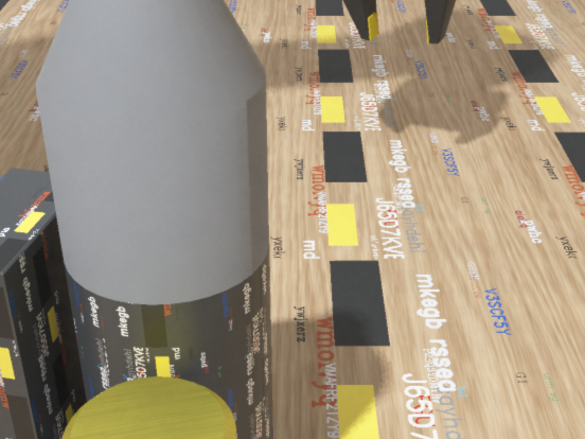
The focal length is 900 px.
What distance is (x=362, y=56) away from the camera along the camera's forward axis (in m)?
1.011

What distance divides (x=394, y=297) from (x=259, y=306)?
0.819 feet

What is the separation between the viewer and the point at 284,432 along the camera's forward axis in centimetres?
50.8

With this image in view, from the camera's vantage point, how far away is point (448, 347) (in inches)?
22.52

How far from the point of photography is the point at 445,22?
0.680 m

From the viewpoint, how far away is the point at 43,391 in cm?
39.9

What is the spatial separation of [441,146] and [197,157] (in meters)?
0.522

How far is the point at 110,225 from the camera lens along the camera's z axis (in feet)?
1.104

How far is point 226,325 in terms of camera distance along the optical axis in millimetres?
369

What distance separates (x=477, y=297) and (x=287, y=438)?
0.186 metres

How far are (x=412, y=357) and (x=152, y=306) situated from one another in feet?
0.830

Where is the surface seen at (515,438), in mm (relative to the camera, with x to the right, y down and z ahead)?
(126, 123, 503)

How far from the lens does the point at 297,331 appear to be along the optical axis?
1.925 feet

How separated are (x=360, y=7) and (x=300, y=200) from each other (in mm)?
160

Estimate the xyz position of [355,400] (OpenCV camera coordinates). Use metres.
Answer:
(0.037, 0.107, 0.530)

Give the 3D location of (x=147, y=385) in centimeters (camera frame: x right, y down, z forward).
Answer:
(-5.8, 6.7, 36.1)

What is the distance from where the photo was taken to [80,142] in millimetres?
323
